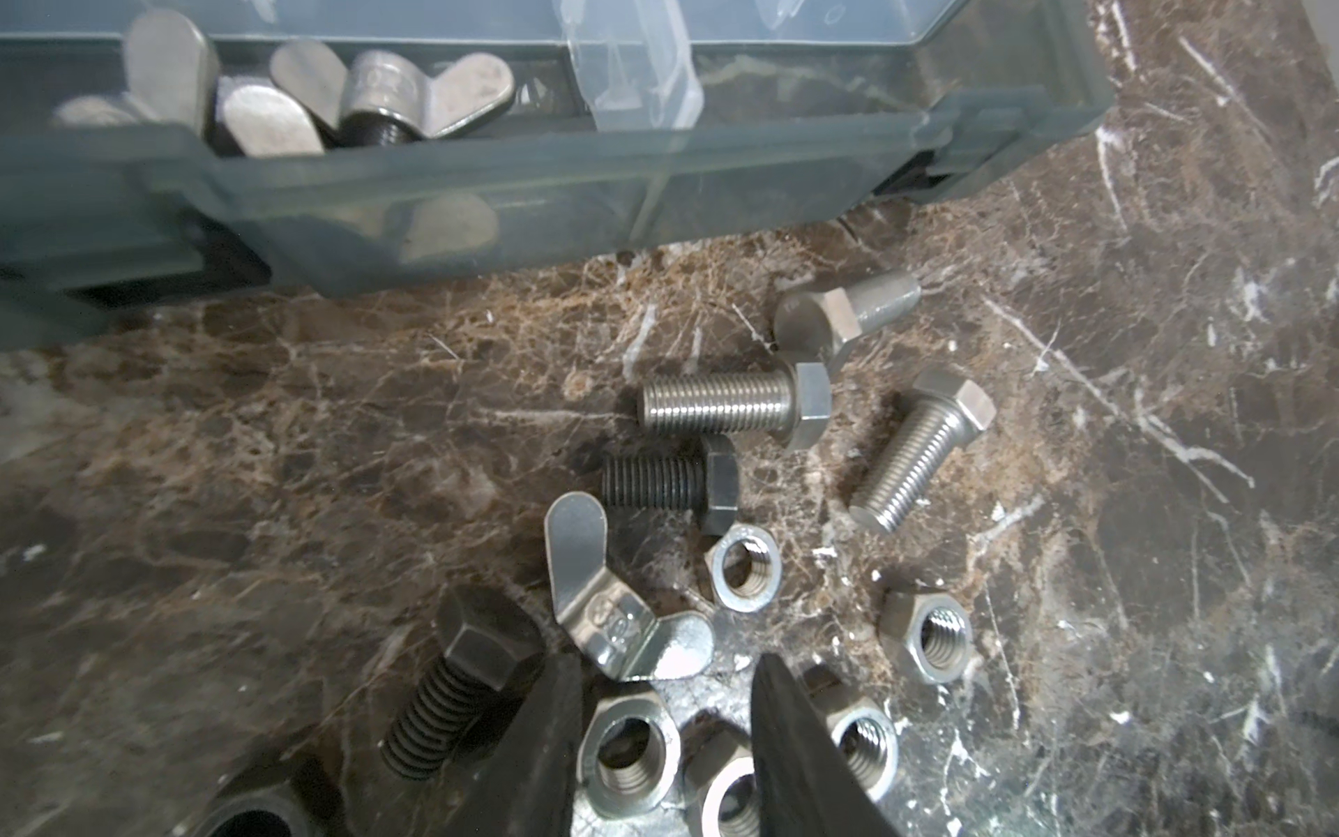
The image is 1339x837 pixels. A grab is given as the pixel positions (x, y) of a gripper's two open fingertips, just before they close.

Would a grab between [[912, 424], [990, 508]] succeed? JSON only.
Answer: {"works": false, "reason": "finger_hits_object"}

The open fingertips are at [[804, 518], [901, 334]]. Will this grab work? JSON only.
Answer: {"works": false, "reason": "slips"}

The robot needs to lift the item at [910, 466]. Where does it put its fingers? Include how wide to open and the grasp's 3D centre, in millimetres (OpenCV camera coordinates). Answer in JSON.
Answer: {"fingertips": [[874, 380], [952, 470]], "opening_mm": 40, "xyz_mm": [82, 3, 155]}

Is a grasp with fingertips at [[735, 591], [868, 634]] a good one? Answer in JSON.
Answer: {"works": false, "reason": "misses"}

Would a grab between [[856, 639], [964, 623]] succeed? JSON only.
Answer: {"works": true}

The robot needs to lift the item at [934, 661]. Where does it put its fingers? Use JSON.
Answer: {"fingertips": [[864, 563], [956, 699]]}

